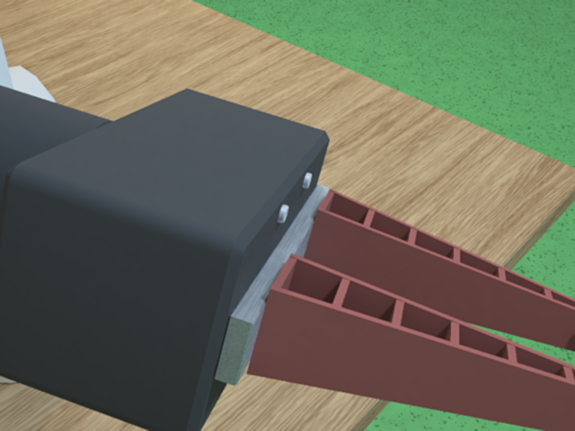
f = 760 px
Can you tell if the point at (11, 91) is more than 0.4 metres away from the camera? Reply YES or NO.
NO

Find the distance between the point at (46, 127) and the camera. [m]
Somewhere near 0.219 metres.

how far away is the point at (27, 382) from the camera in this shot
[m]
Depth: 0.187 metres.

